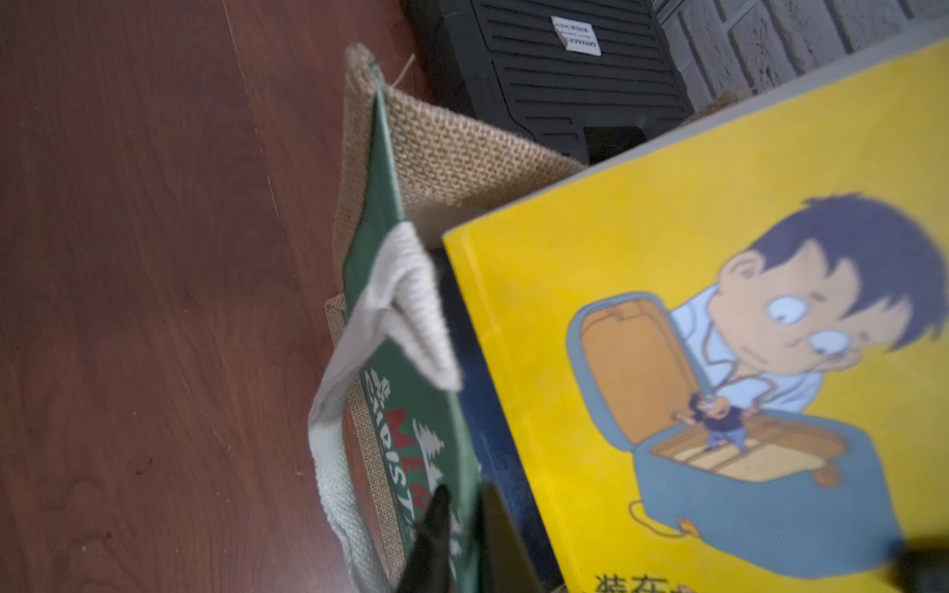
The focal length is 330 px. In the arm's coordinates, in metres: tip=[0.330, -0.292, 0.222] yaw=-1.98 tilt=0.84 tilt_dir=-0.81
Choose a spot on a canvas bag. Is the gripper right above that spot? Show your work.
Canvas bag: at (433, 167)
Spot straight below the gripper: (371, 436)
Error right in the picture: about -0.017 m (as if seen from straight overhead; perspective puts the point's pixel right of the landing spot)
Error up in the picture: about 0.087 m
Picture right, in the arm's axes = (cos(yaw), sin(yaw)) = (cos(-1.98), sin(-1.98)) = (-0.398, -0.917)
Picture up, in the arm's axes = (-sin(yaw), cos(yaw)) = (0.917, -0.398)
Move = error right * picture right + error up * picture up = -0.017 * (-0.398, -0.917) + 0.087 * (0.917, -0.398) = (0.087, -0.019) m
Goal = tip + move = (0.330, -0.292) + (0.087, -0.019) = (0.417, -0.311) m
Length of the move = sqrt(0.087^2 + (-0.019)^2) = 0.089 m
Lined up (within 0.02 m)? 0.089 >= 0.02, so no
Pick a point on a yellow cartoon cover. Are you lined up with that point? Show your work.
Yellow cartoon cover: at (707, 299)
Spot straight below the gripper: (371, 436)
Error right in the picture: about 0.059 m
Error up in the picture: about 0.050 m
Picture right, in the arm's axes = (cos(yaw), sin(yaw)) = (cos(-1.98), sin(-1.98)) = (-0.398, -0.917)
Picture up, in the arm's axes = (-sin(yaw), cos(yaw)) = (0.917, -0.398)
Move = error right * picture right + error up * picture up = 0.059 * (-0.398, -0.917) + 0.050 * (0.917, -0.398) = (0.022, -0.074) m
Goal = tip + move = (0.330, -0.292) + (0.022, -0.074) = (0.352, -0.366) m
Length of the move = sqrt(0.022^2 + (-0.074)^2) = 0.077 m
Lined up (within 0.02 m)? 0.077 >= 0.02, so no
